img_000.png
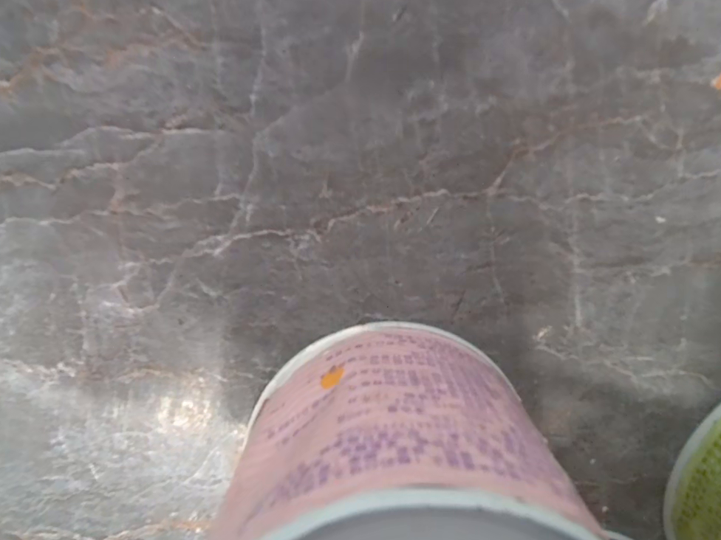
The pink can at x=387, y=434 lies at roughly 74 mm from the camera.
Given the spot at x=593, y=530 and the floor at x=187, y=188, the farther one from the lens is the floor at x=187, y=188.
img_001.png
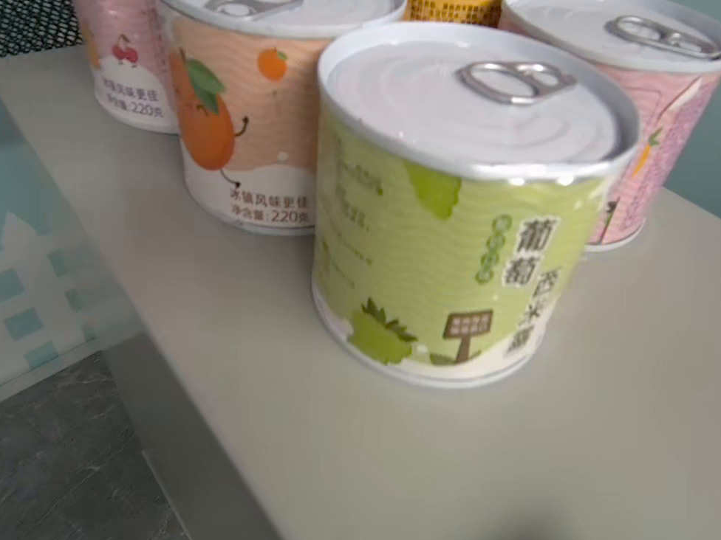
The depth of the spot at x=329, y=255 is 127 mm.
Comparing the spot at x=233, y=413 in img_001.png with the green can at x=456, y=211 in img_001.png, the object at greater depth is the spot at x=233, y=413 in img_001.png.
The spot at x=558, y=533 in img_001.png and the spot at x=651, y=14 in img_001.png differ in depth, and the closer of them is the spot at x=558, y=533 in img_001.png.
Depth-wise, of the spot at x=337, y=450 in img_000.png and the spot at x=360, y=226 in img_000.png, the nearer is the spot at x=337, y=450 in img_000.png.
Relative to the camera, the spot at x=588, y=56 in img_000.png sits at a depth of 107 mm.
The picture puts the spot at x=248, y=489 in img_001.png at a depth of 109 mm.
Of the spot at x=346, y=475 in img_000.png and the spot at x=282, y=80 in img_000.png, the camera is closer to the spot at x=346, y=475 in img_000.png.
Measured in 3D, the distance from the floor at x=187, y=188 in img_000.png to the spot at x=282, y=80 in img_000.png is 30 mm.
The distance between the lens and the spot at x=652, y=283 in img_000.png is 118 mm.
